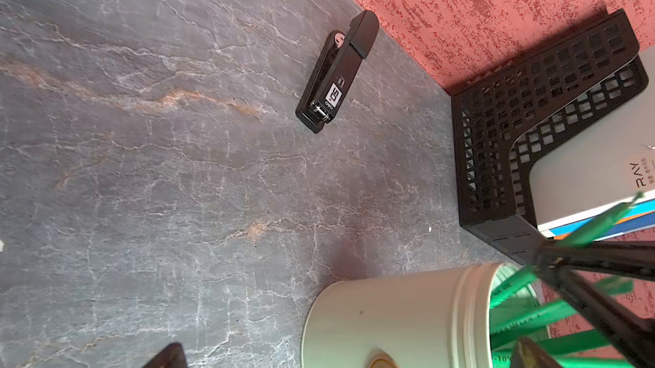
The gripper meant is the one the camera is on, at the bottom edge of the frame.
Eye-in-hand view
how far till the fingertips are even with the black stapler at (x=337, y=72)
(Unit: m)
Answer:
0.277
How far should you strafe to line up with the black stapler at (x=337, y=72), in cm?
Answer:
left: 1.1
